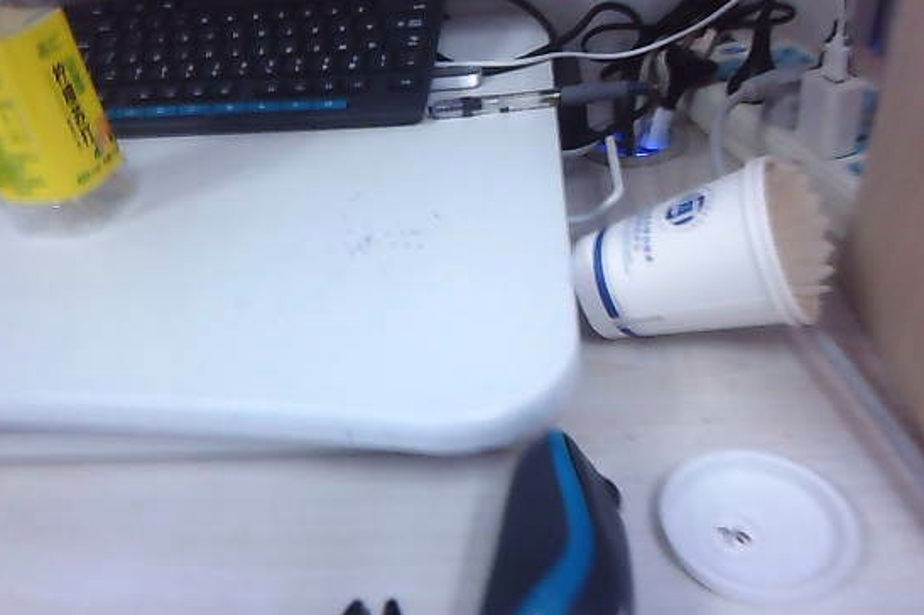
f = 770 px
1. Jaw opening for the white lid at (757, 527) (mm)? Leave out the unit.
70
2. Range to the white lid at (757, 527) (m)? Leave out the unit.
0.290
